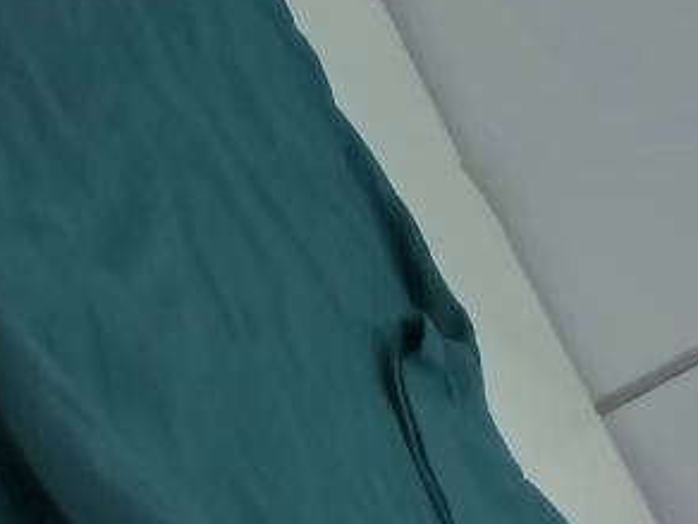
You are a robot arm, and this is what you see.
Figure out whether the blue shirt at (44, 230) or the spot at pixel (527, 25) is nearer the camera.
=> blue shirt at (44, 230)
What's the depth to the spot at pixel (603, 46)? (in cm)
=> 102.1
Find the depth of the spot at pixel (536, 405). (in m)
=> 0.808
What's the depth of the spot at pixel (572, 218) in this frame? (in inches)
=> 39.6
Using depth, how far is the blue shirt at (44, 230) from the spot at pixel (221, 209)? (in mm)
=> 131
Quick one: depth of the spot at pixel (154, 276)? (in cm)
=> 42.1
